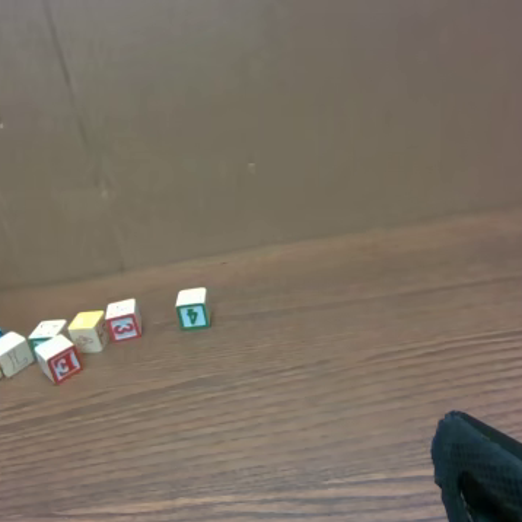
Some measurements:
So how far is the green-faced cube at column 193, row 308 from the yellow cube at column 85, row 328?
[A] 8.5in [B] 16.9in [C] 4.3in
[C]

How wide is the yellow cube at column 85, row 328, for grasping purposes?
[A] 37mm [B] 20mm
[A]

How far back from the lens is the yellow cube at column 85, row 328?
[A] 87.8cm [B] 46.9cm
[B]

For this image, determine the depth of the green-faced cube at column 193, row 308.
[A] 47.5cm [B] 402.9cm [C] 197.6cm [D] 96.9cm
[A]

